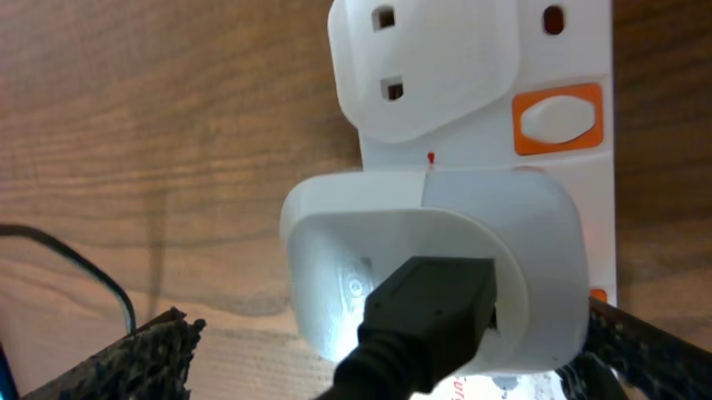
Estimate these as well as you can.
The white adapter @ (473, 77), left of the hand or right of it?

My answer: right.

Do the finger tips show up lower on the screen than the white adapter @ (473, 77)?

Yes.

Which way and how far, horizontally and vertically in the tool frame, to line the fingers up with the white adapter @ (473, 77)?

Move 0.029 m right and 0.062 m up.

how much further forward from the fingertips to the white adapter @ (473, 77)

About 0.021 m, forward only.

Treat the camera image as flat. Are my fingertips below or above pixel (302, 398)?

The fingertips appear above pixel (302, 398) in the camera image.

